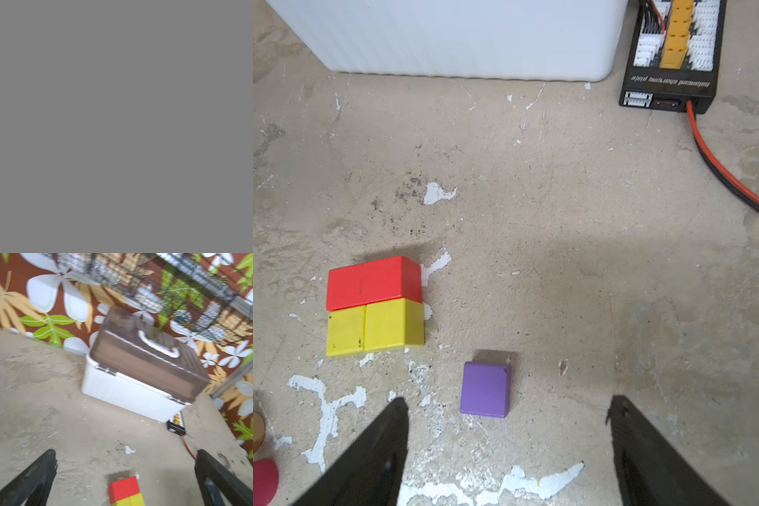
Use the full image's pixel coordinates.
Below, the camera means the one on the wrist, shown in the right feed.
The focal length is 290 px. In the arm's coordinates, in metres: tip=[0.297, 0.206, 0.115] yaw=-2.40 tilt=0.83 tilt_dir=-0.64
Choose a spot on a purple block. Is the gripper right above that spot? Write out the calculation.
Purple block: pixel (484, 389)
Where the gripper would land: (537, 386)
Gap right in the image ≈ -0.033 m
Gap up in the image ≈ 0.000 m
Image right, in the arm's axes = (cos(yaw), sin(yaw)) = (cos(-2.40), sin(-2.40)) = (-0.737, -0.675)
Image up, in the arm's axes = (-sin(yaw), cos(yaw)) = (0.675, -0.737)
Move = gap right · image right + gap up · image up = -0.033 · (-0.737, -0.675) + 0.000 · (0.675, -0.737) = (0.024, 0.022) m
New position = tip + move = (0.297, 0.206) + (0.024, 0.022) = (0.321, 0.228) m
Length of the move = √(0.024² + 0.022²) = 0.033 m
Lined up (within 0.02 m)? 0.033 ≥ 0.02, so no
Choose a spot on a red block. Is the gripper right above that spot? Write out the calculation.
Red block: pixel (372, 282)
Where the gripper would land: (537, 386)
Gap right in the image ≈ -0.113 m
Gap up in the image ≈ 0.066 m
Image right, in the arm's axes = (cos(yaw), sin(yaw)) = (cos(-2.40), sin(-2.40)) = (-0.737, -0.675)
Image up, in the arm's axes = (-sin(yaw), cos(yaw)) = (0.675, -0.737)
Move = gap right · image right + gap up · image up = -0.113 · (-0.737, -0.675) + 0.066 · (0.675, -0.737) = (0.128, 0.028) m
New position = tip + move = (0.297, 0.206) + (0.128, 0.028) = (0.425, 0.234) m
Length of the move = √(0.128² + 0.028²) = 0.131 m
Lined up (within 0.02 m)? 0.131 ≥ 0.02, so no
